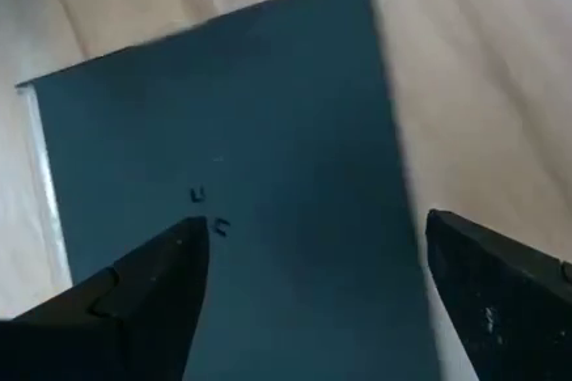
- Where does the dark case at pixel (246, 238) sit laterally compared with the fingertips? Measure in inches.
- Probably 0.7 inches to the left.
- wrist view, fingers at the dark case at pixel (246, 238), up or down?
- It's down.
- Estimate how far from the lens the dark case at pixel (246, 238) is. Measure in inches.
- The camera is 5.3 inches from the dark case at pixel (246, 238).
